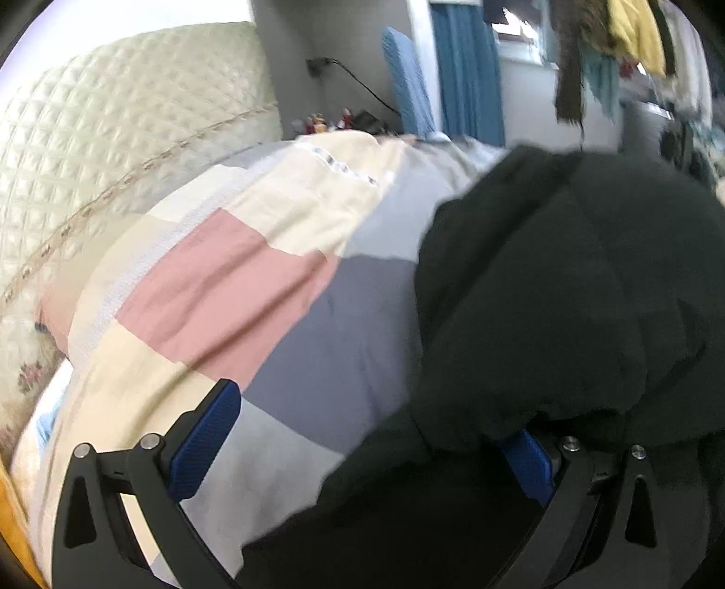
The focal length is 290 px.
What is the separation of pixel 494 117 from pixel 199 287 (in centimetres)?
188.1

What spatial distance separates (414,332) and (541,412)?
13.2 cm

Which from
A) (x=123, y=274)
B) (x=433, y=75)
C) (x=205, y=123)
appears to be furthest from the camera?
(x=433, y=75)

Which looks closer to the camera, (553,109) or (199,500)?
(199,500)

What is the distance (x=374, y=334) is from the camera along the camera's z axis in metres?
0.21

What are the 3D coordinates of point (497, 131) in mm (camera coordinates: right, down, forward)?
(864, -1039, 1466)

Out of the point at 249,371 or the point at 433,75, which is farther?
the point at 433,75

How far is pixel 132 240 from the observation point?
0.879 ft

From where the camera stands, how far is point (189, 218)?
11.37 inches

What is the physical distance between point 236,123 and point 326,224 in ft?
1.68

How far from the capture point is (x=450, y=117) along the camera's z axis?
1481 mm

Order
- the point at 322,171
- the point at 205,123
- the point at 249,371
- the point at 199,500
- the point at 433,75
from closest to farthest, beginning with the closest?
1. the point at 199,500
2. the point at 249,371
3. the point at 322,171
4. the point at 205,123
5. the point at 433,75

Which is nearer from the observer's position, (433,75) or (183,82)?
(183,82)

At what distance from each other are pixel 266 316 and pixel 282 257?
79 millimetres

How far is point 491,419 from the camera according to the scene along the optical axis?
0.278 feet

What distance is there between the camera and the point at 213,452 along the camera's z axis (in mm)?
78

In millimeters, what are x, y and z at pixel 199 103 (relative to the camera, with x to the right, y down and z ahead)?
(-370, -438, 466)

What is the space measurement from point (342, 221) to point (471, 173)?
0.764 ft

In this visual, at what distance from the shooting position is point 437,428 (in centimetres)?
10.0

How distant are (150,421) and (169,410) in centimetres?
1.9

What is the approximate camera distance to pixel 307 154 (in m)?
0.41

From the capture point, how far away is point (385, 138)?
0.59 meters

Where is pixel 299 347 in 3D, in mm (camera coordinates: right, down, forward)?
(-47, 39, 209)
